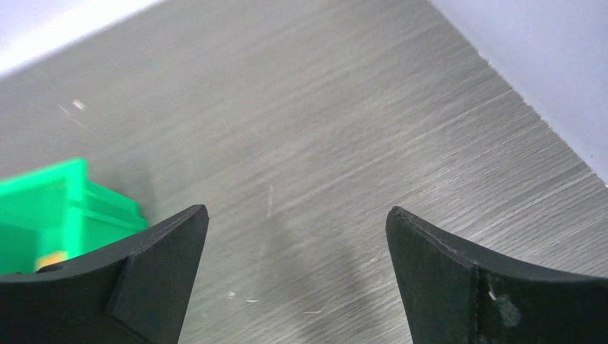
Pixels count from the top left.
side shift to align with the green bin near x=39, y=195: Left 19.4 centimetres.
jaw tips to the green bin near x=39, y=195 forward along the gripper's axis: 5.6 centimetres.
